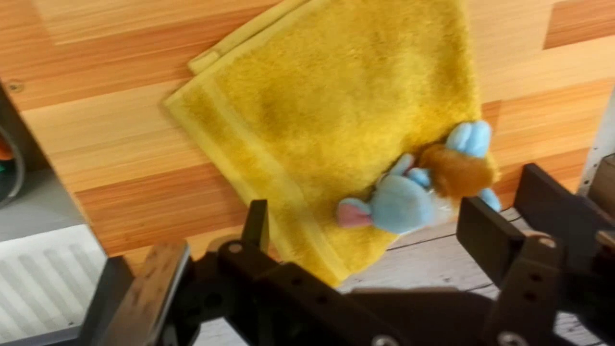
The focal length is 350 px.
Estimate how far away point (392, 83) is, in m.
0.218
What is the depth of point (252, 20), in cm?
19.7
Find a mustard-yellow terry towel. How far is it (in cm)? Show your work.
Position in the image: (334, 87)
Edge pixels: (239, 194), (464, 21)
Size in pixels = √((464 − 239)² + (194 − 21)²) = 284 px
Physical size ≈ 17.9 cm
Distance = focal length × physical size / size in pixels = 350 × 17.9 / 284 = 22.1 cm
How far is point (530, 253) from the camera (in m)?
0.114
